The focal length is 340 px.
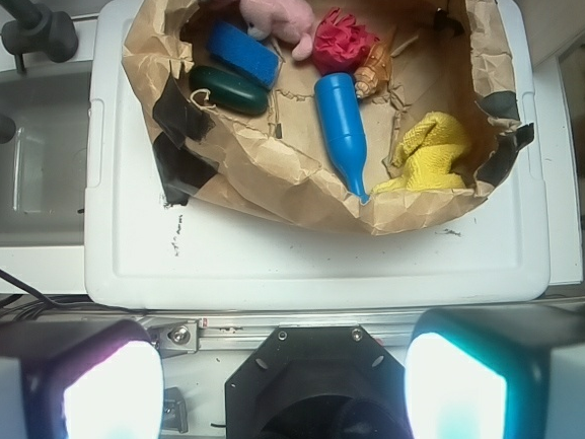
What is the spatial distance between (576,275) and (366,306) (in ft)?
0.69

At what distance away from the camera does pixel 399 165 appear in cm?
29.5

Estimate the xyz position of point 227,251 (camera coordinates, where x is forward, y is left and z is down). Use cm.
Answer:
(29.0, 5.6, 2.8)

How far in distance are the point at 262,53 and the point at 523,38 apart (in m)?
0.26

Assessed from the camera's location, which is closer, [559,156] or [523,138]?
[523,138]

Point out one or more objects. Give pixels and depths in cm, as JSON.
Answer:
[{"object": "sink", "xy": [22, 156], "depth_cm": 31.4}, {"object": "white lid", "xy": [310, 262], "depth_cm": 29.1}, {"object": "cloth", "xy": [433, 154], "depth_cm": 26.3}]

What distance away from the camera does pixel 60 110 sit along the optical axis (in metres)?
0.32

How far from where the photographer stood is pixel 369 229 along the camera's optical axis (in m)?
0.19

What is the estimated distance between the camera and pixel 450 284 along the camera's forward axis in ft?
0.97

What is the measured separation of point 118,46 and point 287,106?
17.3 cm

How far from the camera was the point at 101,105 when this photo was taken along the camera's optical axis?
0.30 metres

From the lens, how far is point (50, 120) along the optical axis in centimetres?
31.7

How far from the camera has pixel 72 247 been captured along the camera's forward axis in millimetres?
301

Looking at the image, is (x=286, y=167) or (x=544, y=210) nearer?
(x=286, y=167)

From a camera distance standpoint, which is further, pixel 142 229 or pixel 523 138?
pixel 142 229

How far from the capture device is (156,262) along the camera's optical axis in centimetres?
28.7

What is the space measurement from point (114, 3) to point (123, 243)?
0.24 m

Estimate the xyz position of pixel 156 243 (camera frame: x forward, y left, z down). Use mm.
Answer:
(288, 120, 21)
